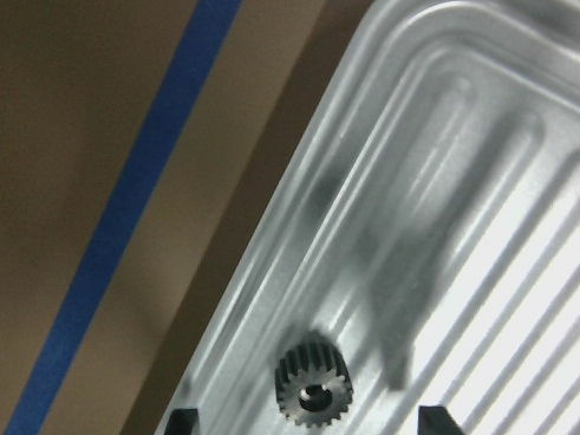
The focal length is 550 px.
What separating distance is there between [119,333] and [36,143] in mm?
59

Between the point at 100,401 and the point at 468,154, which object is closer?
the point at 468,154

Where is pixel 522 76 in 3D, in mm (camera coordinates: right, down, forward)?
(57, -35, 138)

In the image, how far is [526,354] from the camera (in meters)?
0.159

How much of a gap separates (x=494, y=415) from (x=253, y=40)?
127 mm

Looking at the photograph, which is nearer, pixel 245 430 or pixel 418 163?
pixel 418 163

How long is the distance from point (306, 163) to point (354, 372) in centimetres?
6.4

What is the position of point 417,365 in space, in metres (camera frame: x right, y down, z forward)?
(0.037, 0.043, 0.161)

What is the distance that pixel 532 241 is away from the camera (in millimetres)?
150

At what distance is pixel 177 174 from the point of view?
148 millimetres

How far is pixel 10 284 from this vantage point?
0.517 ft

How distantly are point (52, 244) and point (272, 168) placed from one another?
0.067 meters

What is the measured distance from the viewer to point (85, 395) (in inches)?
6.57

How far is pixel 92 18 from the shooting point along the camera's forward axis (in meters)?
0.138

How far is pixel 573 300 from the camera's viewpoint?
0.506 feet

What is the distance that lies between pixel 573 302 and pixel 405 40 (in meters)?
0.085

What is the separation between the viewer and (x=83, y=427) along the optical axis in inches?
6.69

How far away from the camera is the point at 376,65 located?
0.136 metres

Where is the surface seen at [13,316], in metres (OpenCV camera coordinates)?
(-0.083, 0.029, 0.160)

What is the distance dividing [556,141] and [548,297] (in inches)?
1.69
